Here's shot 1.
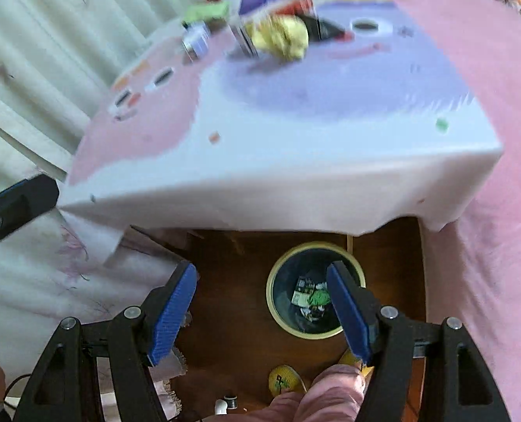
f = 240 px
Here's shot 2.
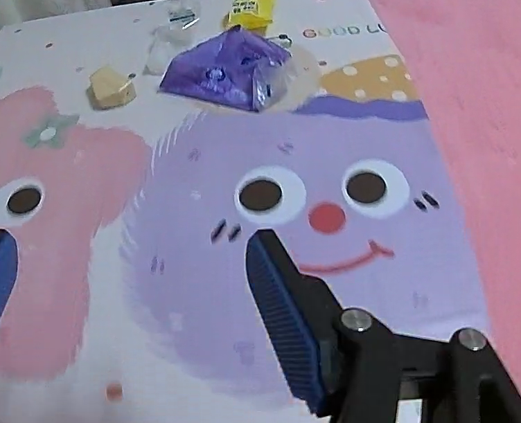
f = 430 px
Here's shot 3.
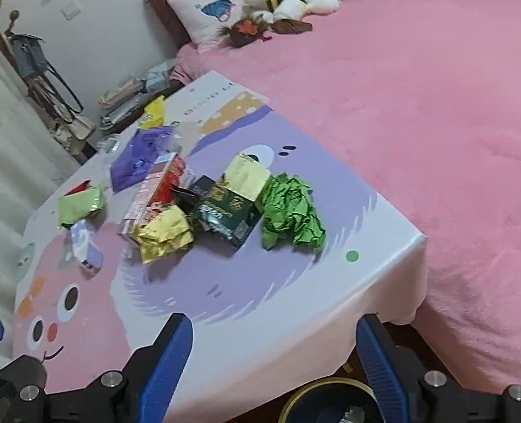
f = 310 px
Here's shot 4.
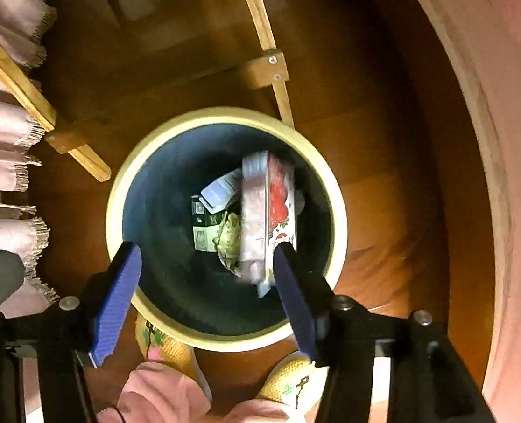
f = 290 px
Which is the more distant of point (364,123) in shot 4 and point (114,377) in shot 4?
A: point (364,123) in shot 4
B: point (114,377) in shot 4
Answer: B: point (114,377) in shot 4
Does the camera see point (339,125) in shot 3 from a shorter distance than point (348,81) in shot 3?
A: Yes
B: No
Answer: A: Yes
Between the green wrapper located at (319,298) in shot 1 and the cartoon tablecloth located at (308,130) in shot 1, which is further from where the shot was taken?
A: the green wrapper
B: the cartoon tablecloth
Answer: A: the green wrapper
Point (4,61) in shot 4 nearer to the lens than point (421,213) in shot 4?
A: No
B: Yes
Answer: B: Yes
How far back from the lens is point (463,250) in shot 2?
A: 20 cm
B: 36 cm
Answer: B: 36 cm
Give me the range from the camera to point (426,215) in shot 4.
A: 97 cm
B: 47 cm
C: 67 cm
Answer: B: 47 cm
